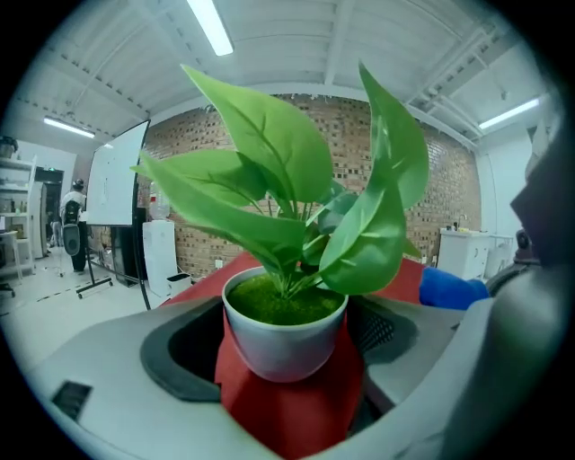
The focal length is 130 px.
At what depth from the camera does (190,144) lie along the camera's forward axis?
4.966 ft

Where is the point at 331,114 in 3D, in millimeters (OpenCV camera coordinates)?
(564, -1547, 1449)

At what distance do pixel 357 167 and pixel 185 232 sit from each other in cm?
236.1

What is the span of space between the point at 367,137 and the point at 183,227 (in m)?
2.75

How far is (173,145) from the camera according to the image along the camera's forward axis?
4.989ft

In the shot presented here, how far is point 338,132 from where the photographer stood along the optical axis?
4.792 ft

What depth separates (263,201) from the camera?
151.9 centimetres

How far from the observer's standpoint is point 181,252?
1.60 m

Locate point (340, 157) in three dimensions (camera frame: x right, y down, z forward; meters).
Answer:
(0.621, -0.884, 1.478)

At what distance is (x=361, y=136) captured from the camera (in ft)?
4.78

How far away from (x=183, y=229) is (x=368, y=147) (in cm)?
267.9

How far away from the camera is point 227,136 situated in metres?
1.49

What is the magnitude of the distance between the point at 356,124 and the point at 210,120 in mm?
2034

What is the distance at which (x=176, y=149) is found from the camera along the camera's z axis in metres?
1.52

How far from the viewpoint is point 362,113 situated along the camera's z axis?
4.717 feet

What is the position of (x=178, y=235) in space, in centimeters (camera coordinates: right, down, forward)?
(-152.3, 7.3, 158.5)

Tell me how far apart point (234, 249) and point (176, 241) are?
3.027 ft
